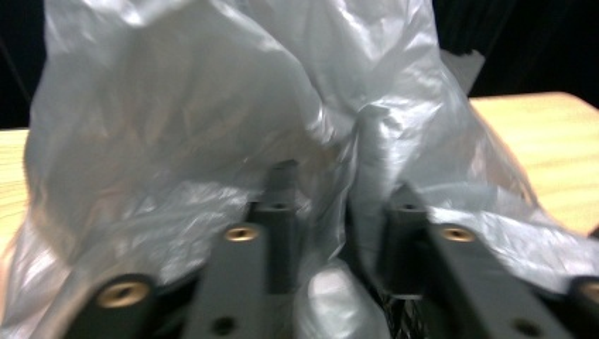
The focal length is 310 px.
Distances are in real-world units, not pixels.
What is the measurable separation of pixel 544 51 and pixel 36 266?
4.764 ft

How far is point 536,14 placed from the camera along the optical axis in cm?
103.2

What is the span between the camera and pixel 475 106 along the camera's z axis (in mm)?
426

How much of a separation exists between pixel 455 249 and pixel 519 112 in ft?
1.542

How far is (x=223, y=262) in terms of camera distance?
60 mm

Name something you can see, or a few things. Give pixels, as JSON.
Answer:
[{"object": "bag", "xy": [212, 106]}]

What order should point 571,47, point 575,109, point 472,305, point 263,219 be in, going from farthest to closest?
point 571,47 → point 575,109 → point 263,219 → point 472,305

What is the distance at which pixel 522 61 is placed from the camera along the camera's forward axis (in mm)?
1144

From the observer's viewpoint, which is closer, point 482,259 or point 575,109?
point 482,259

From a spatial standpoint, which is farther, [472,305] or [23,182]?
[23,182]

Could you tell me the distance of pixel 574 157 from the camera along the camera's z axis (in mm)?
362

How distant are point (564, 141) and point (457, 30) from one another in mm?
1800

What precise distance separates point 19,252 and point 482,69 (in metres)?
1.444

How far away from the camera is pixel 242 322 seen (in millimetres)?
46

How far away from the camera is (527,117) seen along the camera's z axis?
1.373 feet

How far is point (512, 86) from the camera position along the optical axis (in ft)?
3.996

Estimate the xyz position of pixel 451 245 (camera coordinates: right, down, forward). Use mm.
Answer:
(33, 16, 65)

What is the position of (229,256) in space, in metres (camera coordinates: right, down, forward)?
(-0.014, 0.018, 0.062)
